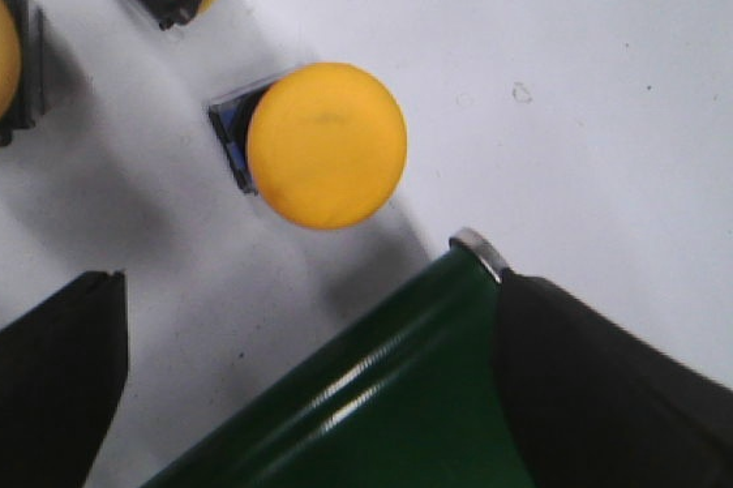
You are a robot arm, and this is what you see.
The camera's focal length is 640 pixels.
the yellow button at (x=329, y=140) depth from viewpoint ... 6 inches
